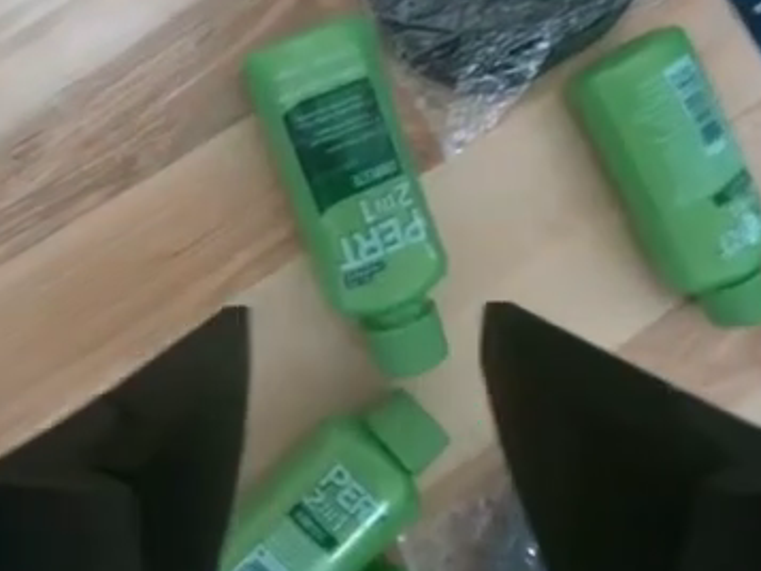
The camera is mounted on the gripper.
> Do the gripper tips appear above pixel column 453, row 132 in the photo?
No.
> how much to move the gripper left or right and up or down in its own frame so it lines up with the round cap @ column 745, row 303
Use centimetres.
The in-plane displacement from the gripper axis to the round cap @ column 745, row 303 amounts to 13 cm to the right and 5 cm down.
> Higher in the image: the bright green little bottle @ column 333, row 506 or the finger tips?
In the image, the finger tips appear higher than the bright green little bottle @ column 333, row 506.
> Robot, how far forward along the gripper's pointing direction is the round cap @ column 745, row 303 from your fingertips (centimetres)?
The approach-axis offset between the TCP and the round cap @ column 745, row 303 is 10 cm.
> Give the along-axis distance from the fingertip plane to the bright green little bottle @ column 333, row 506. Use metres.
Looking down the gripper's axis, the fingertips are behind the bright green little bottle @ column 333, row 506 by 0.05 m.
